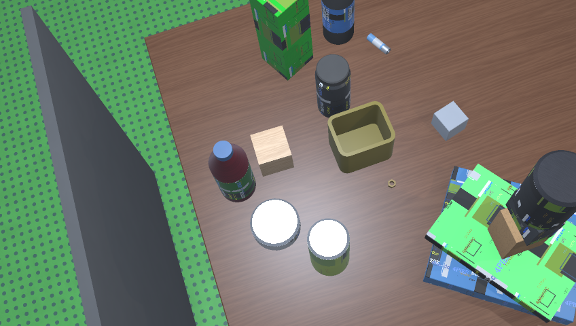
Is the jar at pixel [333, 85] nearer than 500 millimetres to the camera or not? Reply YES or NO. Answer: NO.
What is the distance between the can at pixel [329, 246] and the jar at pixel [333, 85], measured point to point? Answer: 274 millimetres
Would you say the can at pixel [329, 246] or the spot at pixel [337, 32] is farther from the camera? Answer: The spot at pixel [337, 32], by depth.
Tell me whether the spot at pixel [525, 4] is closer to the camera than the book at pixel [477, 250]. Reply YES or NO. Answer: NO.
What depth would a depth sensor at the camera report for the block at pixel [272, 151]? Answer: Roughly 1163 millimetres from the viewpoint.
